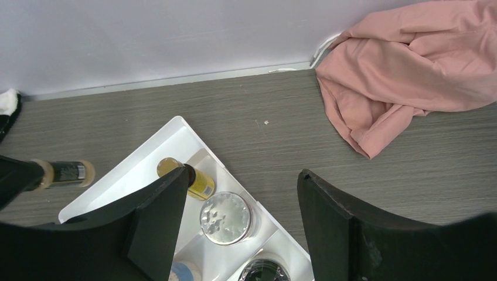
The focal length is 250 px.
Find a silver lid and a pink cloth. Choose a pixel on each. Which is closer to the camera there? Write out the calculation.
Silver lid: at (225, 212), depth ≈ 27.9 cm
Pink cloth: at (409, 65), depth ≈ 35.0 cm
Depths: 27.9 < 35.0
Closer to the camera: silver lid
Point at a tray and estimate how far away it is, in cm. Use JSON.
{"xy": [174, 143], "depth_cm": 48.0}
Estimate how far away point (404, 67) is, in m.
0.361
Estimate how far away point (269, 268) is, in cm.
28.9
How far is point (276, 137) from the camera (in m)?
0.460
